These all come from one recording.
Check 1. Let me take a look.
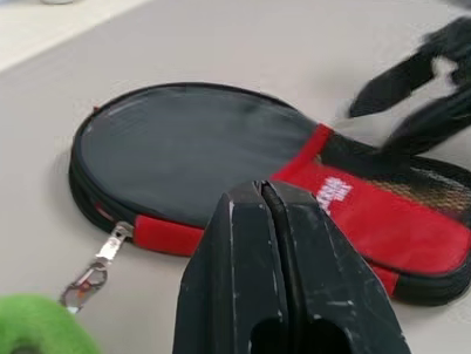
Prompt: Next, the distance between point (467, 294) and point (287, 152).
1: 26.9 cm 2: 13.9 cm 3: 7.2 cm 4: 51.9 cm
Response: 2

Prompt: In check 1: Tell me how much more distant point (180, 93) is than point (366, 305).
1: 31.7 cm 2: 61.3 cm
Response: 1

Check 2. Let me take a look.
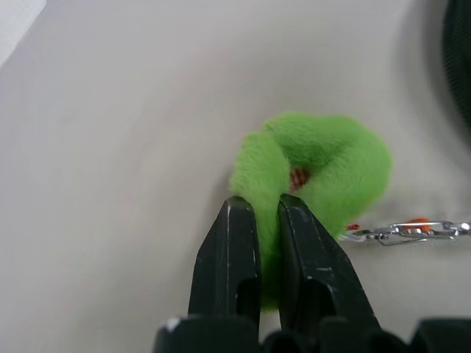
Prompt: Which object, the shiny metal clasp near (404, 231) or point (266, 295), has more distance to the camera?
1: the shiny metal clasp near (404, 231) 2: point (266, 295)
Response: 1

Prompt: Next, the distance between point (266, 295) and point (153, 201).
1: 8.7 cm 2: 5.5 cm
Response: 1

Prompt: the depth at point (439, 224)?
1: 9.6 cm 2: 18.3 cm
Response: 1

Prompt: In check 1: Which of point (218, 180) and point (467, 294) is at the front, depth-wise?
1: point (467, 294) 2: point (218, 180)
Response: 1

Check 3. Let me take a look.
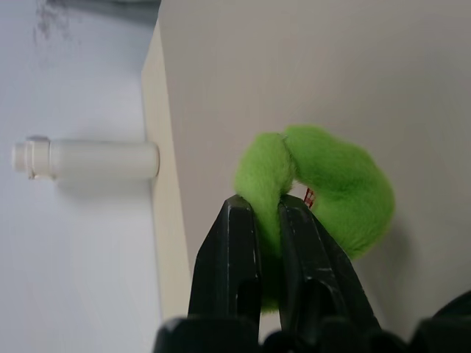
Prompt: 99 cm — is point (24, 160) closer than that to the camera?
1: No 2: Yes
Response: 2

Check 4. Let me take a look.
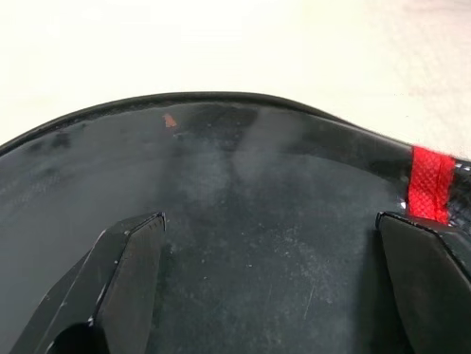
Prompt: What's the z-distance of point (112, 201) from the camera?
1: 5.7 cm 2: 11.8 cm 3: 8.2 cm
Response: 2

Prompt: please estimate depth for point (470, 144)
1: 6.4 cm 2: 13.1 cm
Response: 2

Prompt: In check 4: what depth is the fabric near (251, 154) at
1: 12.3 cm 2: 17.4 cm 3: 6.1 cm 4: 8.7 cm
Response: 1

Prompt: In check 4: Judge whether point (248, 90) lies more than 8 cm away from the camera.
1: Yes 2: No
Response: 1

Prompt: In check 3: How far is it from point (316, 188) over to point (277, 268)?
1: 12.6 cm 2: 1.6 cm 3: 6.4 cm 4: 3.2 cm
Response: 4

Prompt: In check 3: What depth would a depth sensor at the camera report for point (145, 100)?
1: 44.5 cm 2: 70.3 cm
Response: 2

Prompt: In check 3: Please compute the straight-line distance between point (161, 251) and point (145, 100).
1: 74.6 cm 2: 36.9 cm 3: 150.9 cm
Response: 2

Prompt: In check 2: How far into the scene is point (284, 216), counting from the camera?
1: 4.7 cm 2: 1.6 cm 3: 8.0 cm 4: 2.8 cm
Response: 3

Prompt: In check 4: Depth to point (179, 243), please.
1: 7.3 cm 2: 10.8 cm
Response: 2

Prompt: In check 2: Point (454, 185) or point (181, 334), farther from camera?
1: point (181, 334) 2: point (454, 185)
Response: 2

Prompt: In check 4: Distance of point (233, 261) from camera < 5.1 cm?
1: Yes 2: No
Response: 2

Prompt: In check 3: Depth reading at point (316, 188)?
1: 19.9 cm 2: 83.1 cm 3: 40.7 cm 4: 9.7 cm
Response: 4

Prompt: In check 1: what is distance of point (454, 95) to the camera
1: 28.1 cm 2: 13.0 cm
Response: 1

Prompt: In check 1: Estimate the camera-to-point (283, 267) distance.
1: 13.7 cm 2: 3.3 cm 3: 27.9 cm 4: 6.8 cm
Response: 4

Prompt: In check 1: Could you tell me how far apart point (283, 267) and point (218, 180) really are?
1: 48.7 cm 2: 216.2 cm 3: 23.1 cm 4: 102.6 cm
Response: 3

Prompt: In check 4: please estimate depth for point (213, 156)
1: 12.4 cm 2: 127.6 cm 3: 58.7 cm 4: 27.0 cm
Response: 1

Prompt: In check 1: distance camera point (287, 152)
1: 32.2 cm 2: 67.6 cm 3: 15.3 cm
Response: 1

